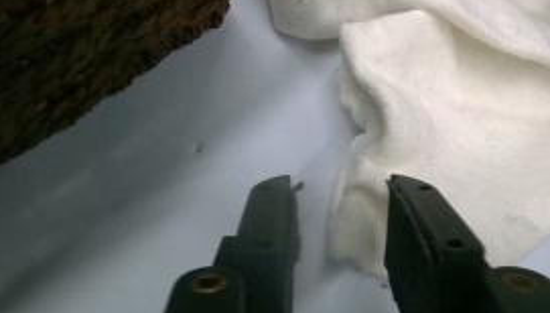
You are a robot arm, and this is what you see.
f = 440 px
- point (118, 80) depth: 115 millimetres
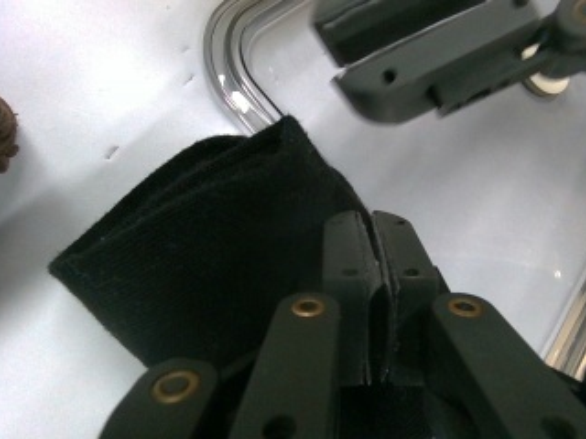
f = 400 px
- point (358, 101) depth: 90 millimetres
